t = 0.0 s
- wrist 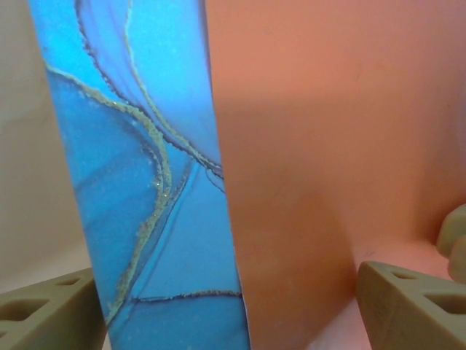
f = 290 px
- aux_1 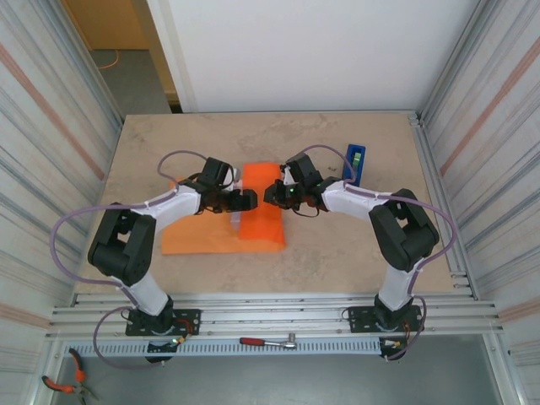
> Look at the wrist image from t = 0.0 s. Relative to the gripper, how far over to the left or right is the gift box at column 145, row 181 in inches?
Around 0.7 in to the left.
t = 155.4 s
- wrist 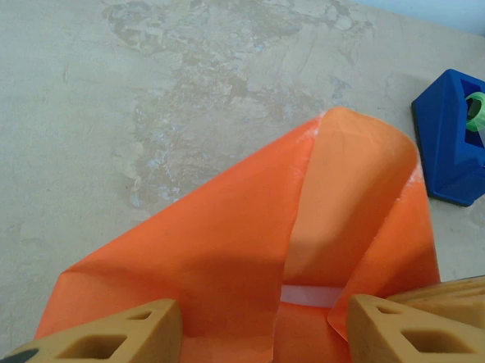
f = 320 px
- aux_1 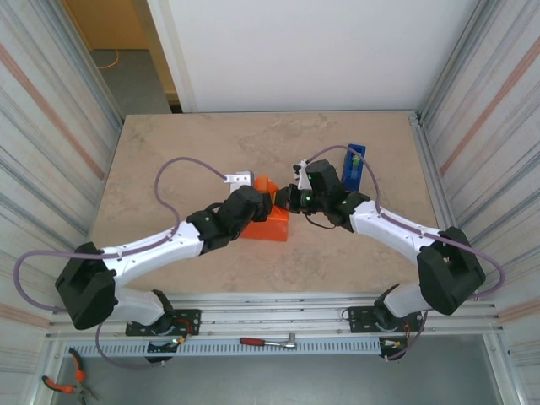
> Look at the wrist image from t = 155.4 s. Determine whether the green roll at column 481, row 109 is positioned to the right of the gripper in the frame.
Yes.
